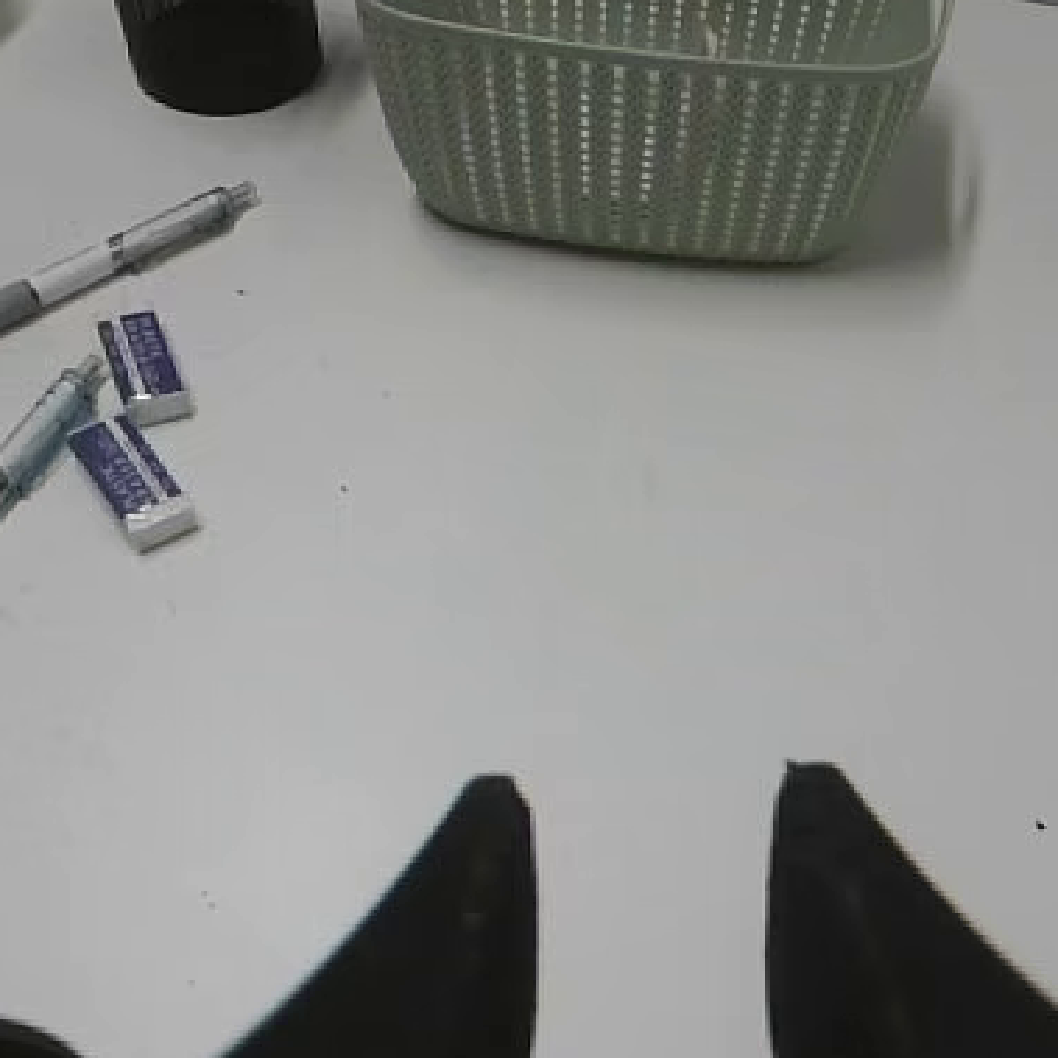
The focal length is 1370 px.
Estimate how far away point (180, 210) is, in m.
0.505
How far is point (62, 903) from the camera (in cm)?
35.1
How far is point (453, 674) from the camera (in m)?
0.400
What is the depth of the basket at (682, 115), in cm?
48.3
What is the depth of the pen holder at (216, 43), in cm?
53.4
